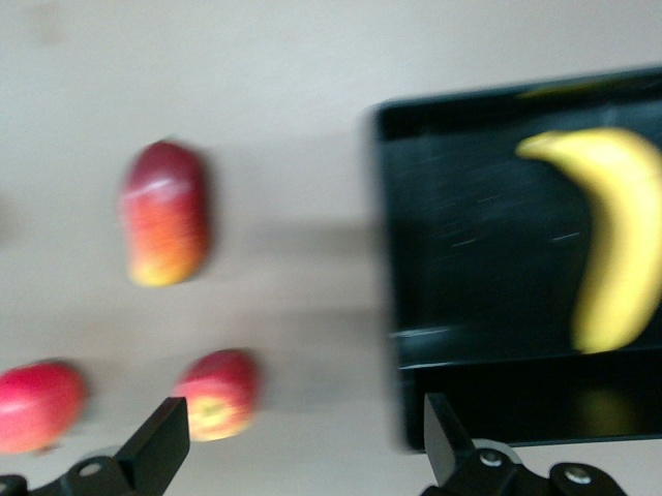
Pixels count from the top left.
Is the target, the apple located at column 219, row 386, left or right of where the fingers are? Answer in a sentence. With the gripper as reference, the apple located at column 219, row 386 sits to the left.
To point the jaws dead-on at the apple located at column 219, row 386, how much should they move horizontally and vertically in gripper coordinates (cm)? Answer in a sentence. The alignment correction needed for the apple located at column 219, row 386 in gripper coordinates is 8.5 cm left and 6.4 cm down.
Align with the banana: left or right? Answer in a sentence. Relative to the gripper, the banana is on the right.
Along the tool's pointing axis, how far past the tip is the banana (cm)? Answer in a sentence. The remaining forward travel before the fingers are even with the banana is 14.1 cm.
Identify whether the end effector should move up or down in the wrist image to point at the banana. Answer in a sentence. In the camera picture, the vertical way to aim at the banana is up.
